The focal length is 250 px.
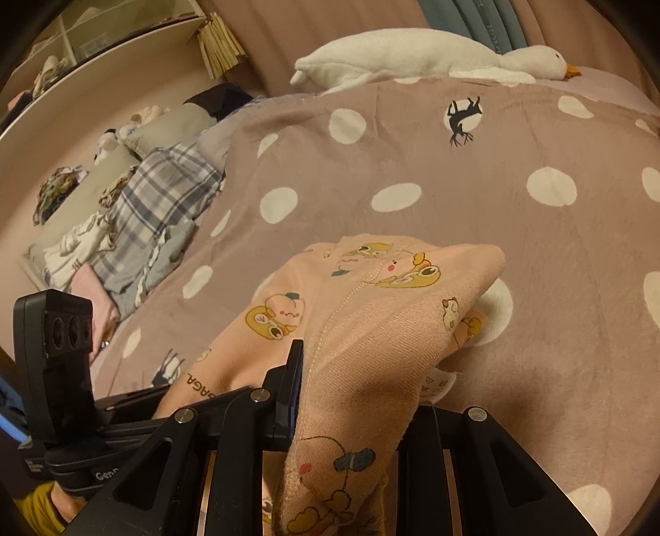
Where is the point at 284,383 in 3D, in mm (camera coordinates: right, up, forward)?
(-16, -37, 86)

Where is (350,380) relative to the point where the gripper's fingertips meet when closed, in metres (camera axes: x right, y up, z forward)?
(0.005, 0.008, -0.059)

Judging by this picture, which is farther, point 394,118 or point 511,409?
point 394,118

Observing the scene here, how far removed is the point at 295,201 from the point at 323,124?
0.494 feet

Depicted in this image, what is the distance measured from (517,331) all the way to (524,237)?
10.2cm

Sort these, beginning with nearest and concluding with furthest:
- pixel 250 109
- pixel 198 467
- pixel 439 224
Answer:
pixel 198 467, pixel 439 224, pixel 250 109

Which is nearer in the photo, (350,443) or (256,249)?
(350,443)

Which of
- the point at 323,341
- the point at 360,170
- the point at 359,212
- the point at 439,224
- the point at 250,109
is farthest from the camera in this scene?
the point at 250,109

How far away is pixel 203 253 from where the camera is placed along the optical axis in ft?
1.45

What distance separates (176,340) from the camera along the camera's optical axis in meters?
0.30

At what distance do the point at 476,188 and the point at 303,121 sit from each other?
329 mm

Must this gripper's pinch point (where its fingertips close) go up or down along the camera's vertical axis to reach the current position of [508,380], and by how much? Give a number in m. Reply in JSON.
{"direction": "down", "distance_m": 0.021}

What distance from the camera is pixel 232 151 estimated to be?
516 mm

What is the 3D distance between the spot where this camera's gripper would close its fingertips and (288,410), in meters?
0.06

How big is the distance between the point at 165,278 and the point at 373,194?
46.9 centimetres

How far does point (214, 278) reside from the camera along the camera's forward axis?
14.40 inches

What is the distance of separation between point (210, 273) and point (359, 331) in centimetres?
36.5

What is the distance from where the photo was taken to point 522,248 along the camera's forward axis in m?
0.17

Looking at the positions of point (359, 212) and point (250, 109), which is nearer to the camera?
point (359, 212)

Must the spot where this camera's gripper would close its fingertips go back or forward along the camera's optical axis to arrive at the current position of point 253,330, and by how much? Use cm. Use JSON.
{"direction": "forward", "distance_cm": 3.4}

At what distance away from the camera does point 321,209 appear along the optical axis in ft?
1.17

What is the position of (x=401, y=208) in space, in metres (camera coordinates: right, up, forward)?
(0.085, 0.088, 0.281)

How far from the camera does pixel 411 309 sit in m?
0.08

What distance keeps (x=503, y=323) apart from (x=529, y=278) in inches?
1.94

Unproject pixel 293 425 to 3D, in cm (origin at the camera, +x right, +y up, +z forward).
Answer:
(-1.1, -4.5, 7.0)

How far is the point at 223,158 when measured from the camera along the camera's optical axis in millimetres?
706

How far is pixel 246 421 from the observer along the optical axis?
0.218 ft
